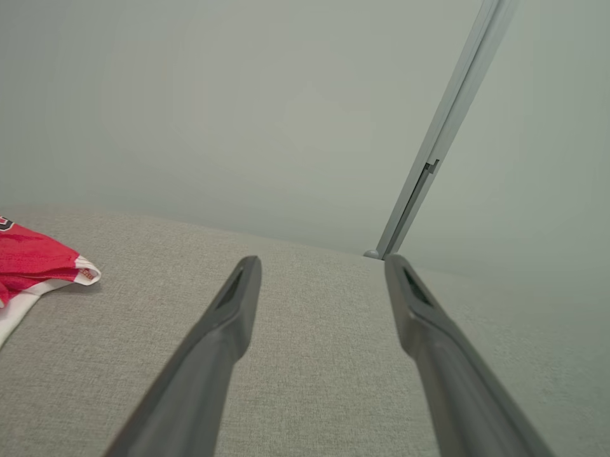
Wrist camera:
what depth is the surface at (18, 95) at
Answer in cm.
Somewhere near 60.8 cm.
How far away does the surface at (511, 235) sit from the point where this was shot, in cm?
It's roughly 80.9 cm from the lens.
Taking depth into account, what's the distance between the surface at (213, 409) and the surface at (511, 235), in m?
I get 0.944 m.
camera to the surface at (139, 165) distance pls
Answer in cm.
Somewhere near 67.9 cm.
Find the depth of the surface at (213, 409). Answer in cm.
Roughly 6.9 cm.
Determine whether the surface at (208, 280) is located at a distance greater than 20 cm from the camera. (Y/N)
Y
